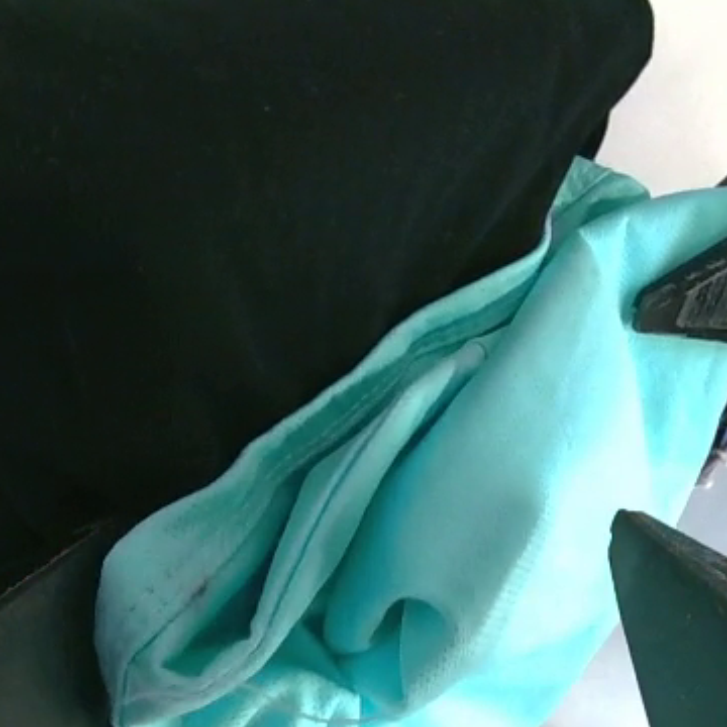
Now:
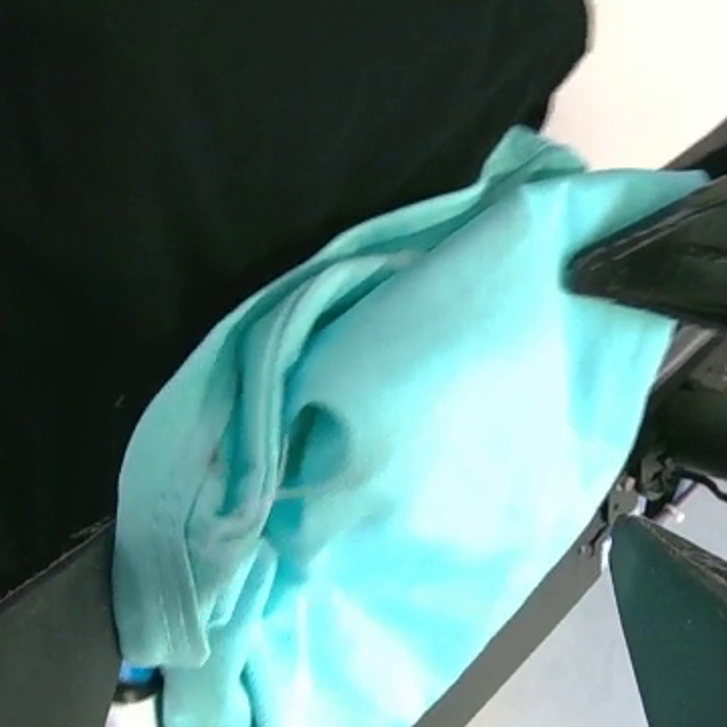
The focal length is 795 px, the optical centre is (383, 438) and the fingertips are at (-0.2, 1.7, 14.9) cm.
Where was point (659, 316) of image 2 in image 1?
out of view
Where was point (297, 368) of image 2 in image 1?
[369, 524]
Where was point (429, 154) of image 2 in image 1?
[488, 228]
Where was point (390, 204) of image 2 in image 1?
[451, 287]
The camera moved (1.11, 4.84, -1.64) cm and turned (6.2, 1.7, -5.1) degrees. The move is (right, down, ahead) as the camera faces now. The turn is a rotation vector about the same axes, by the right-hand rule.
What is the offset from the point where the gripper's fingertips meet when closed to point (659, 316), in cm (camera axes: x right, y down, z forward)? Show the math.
Match in image 1: out of view, so can't triangulate
Depth ≈ 26.3 cm
Right of the camera = (x − centre x) × depth / focal length = (659 − 383) × 26.3 / 795 = 9.1 cm
Down from the camera = (y − centre y) × depth / focal length = (316 − 438) × 26.3 / 795 = -4.0 cm
From the fingertips = (right, down, depth) − fingertips = (9.1, -4.0, 26.3) − (-0.2, 1.7, 14.9) = (9.3, -5.7, 11.4) cm
Between the fingers? no
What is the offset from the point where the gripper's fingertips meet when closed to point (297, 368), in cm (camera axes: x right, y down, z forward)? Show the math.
Match in image 1: (369, 524)
Lens distortion: small
Corrected for the turn = (369, 524) rotated by (-6.2, -1.7, 5.1) degrees = (333, 610)
Disparity in y = 610 − 368 = 242 px
Pixels from centre = 610 − 438 = 172 px
Depth = (focal length × move down − pixels from centre × move ahead) / disparity = (795 × 4.84 − 172 × (-1.64)) / 242 = (3847.8 − (-282.08)) / 242 = 4129.88 / 242 = 17.1 cm
Right of the camera = (x − centre x) × depth / focal length = (297 − 383) × 17.1 / 795 = -1.8 cm
Down from the camera = (y − centre y) × depth / focal length = (368 − 438) × 17.1 / 795 = -1.5 cm
From the fingertips = (right, down, depth) − fingertips = (-1.8, -1.5, 17.1) − (-0.2, 1.7, 14.9) = (-1.6, -3.2, 2.2) cm
Between the fingers? no
